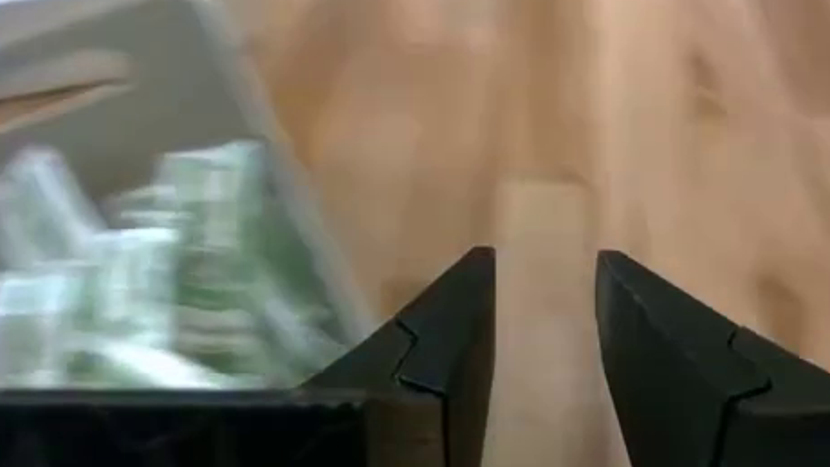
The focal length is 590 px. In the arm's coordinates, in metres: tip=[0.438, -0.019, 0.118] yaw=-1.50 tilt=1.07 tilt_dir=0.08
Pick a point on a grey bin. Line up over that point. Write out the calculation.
Grey bin: at (190, 105)
Where the gripper would land: (543, 461)
Gap right in the picture ≈ -0.138 m
Gap up in the picture ≈ 0.121 m
Picture right, in the arm's axes = (cos(yaw), sin(yaw)) = (cos(-1.50), sin(-1.50)) = (0.071, -0.997)
Picture up, in the arm's axes = (-sin(yaw), cos(yaw)) = (0.997, 0.071)
Move = gap right × picture right + gap up × picture up = -0.138 × (0.071, -0.997) + 0.121 × (0.997, 0.071) = (0.111, 0.146) m
Goal = tip + move = (0.438, -0.019) + (0.111, 0.146) = (0.549, 0.127) m
Length of the move = √(0.111² + 0.146²) = 0.183 m
Lined up to begin with (within 0.02 m)? 0.183 ≥ 0.02, so no
